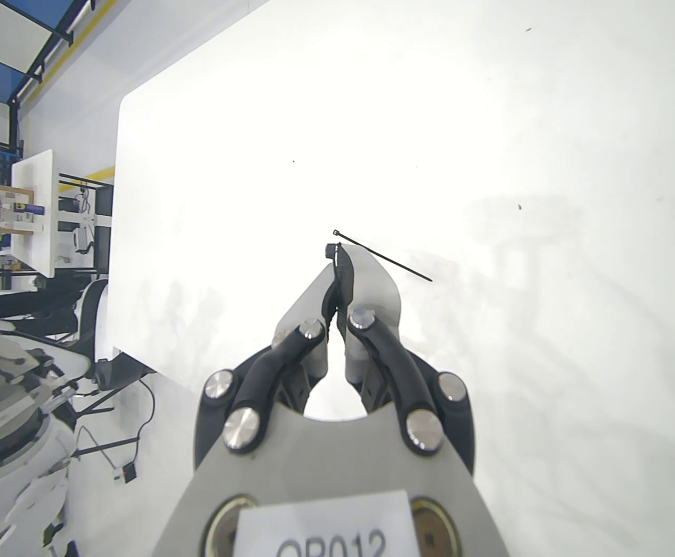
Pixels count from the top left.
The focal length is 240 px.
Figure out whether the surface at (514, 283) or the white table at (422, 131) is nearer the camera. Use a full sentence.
Of the white table at (422, 131) and the surface at (514, 283), the lower depth value goes to the surface at (514, 283).
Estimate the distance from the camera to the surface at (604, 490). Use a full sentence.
Judging by eye, the surface at (604, 490) is 0.16 m from the camera.
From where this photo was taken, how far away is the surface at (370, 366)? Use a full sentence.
The estimated depth of the surface at (370, 366) from the camera is 0.08 m.
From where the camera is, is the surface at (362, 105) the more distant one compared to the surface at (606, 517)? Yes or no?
yes
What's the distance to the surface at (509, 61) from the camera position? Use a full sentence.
In this image, the depth of the surface at (509, 61) is roughly 0.19 m.
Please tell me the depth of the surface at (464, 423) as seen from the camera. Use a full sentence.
The distance from the camera to the surface at (464, 423) comes out to 0.06 m.
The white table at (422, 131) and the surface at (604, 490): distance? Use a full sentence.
A string stretched from the white table at (422, 131) to the surface at (604, 490) would measure 0.31 m.
